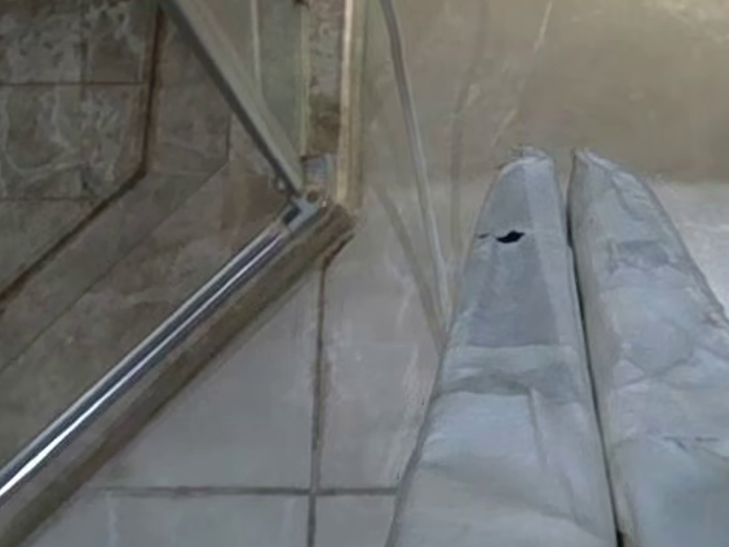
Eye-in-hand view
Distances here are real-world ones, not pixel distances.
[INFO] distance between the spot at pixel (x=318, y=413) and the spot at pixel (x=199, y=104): 202 millimeters.
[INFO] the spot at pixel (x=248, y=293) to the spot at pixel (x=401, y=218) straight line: 102 millimeters.
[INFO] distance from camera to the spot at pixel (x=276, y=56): 580 millimeters.
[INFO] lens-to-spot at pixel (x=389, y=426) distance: 572 millimeters.
